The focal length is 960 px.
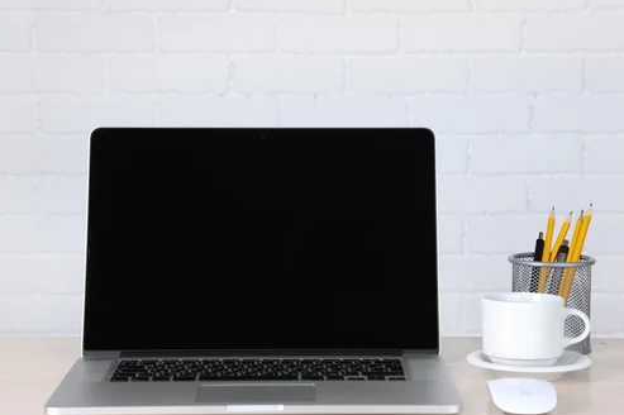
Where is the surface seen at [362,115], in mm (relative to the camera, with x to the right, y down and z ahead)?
(87, -157, 1643)

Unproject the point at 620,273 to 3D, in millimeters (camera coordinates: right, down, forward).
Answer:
(538, 116, 1664)

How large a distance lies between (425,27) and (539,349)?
0.66 m

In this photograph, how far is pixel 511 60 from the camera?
163cm

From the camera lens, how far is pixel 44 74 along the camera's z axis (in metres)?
1.64

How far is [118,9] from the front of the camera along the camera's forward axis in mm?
1635

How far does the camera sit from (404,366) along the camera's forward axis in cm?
122

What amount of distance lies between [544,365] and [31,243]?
3.02 ft

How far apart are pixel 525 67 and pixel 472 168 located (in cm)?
20

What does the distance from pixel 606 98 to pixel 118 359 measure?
929 mm

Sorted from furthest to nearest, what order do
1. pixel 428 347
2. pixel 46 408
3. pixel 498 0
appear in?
pixel 498 0 → pixel 428 347 → pixel 46 408

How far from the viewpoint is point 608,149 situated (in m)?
1.64

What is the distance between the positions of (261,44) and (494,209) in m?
0.49

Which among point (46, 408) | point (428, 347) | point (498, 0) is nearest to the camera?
point (46, 408)

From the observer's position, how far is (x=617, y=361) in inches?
51.9

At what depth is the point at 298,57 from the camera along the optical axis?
1640 mm

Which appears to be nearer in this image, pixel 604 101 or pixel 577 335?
pixel 577 335

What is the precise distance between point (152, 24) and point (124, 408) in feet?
2.61

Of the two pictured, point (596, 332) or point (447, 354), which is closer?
point (447, 354)

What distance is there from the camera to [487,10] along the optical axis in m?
1.63

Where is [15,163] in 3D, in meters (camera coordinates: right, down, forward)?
(-0.51, -0.08, 1.66)

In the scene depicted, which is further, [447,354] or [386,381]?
[447,354]

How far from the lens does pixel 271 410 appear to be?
1.04 m
